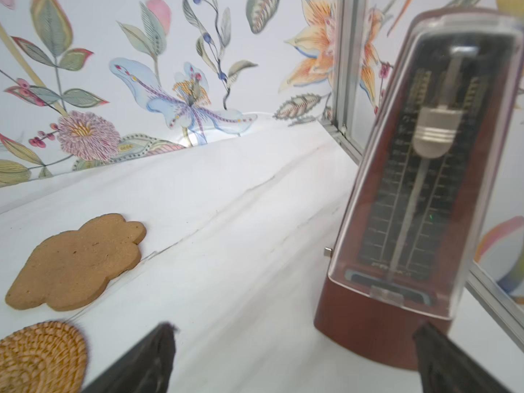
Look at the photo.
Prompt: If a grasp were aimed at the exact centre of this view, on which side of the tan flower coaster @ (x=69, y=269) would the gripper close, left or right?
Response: right

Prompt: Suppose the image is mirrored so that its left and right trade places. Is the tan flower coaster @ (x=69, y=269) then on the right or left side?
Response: right

